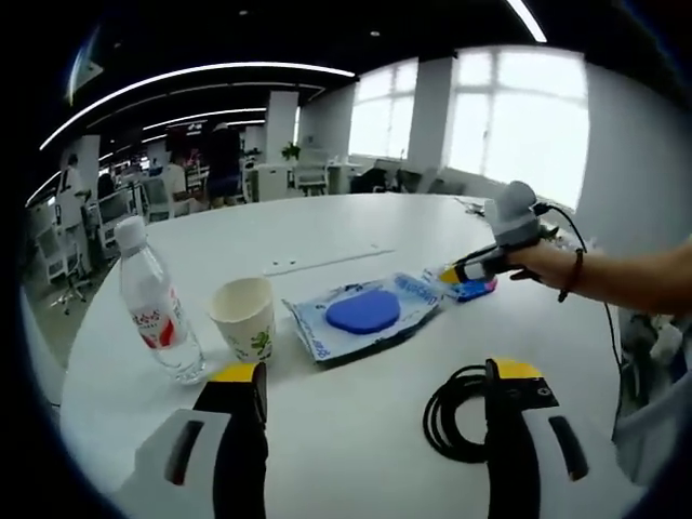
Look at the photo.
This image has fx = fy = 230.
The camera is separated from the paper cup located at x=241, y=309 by 22 cm.
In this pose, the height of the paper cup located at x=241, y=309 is 8 cm.
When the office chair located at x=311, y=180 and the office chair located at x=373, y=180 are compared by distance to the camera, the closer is the office chair located at x=373, y=180.
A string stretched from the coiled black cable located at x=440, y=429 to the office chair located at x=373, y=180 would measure 266 cm.
